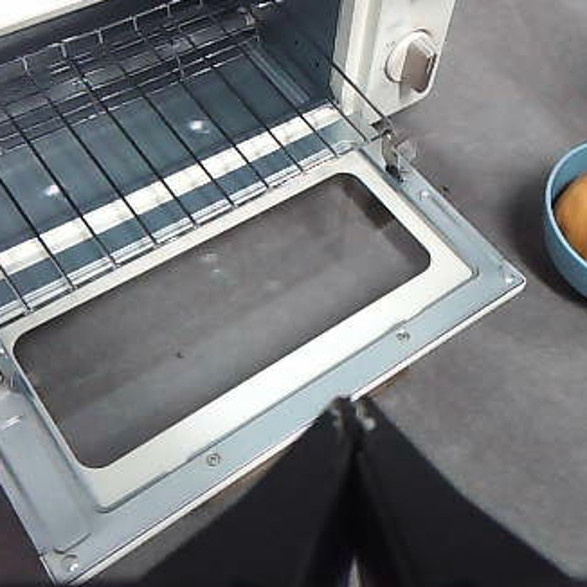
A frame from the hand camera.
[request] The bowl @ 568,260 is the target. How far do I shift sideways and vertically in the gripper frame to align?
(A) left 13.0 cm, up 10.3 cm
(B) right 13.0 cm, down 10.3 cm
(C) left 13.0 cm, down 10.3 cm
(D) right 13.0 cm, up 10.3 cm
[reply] (B)
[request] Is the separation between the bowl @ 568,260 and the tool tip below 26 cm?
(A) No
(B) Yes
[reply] (A)
